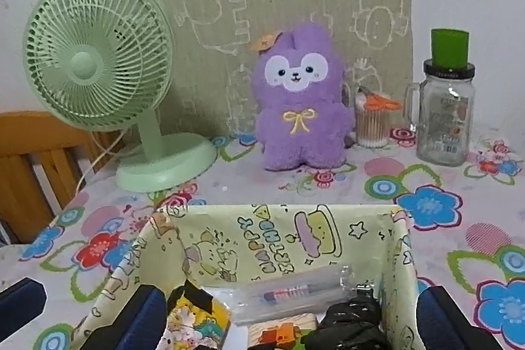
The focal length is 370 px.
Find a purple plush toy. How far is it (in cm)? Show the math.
Location: (300, 103)
Edges: (255, 99), (343, 94)
Span in pixels = √((343 - 255)² + (99 - 94)²) = 88 px
Real span ≈ 12.7 cm
Depth = focal length × real span / span in pixels = 370 × 12.7 / 88 = 53.4 cm
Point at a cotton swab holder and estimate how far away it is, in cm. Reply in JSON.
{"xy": [374, 124], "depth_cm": 53.3}
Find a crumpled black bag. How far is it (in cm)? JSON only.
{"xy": [347, 347], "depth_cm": 19.7}
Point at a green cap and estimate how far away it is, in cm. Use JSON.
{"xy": [450, 49], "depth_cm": 40.9}
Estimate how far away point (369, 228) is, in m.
0.27
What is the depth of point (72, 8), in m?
0.34
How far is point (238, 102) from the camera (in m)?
0.63
